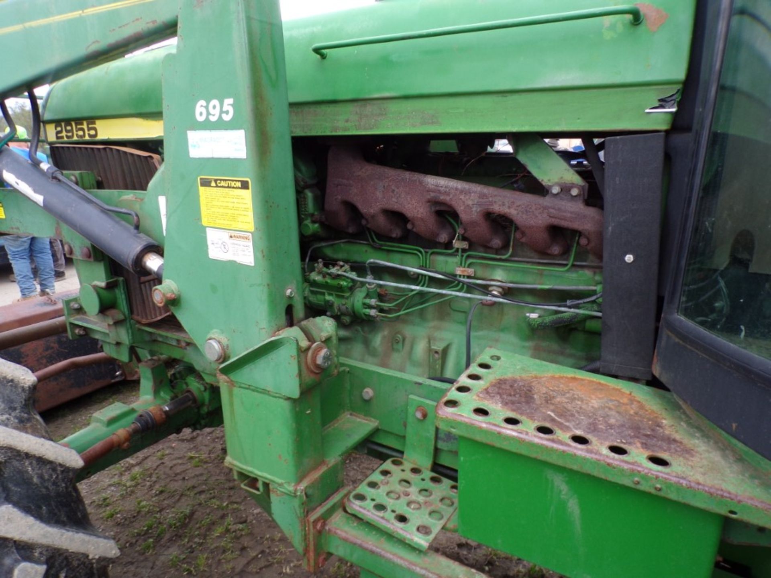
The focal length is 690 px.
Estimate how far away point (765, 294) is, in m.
1.19
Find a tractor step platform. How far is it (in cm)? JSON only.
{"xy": [404, 501], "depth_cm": 166.1}
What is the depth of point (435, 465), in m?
1.82
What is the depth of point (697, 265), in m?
1.31
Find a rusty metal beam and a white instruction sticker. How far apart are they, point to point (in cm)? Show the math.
Rusty metal beam: at (437, 195), depth ≈ 178.7 cm
White instruction sticker: at (217, 144), depth ≈ 158.5 cm
Difference across the image ≈ 52.8 cm
Depth difference = 178.7 − 158.5 = 20.2 cm
Distance = √(difference across the image² + depth difference²) = √(52.8² + 20.2²) = 56.5 cm
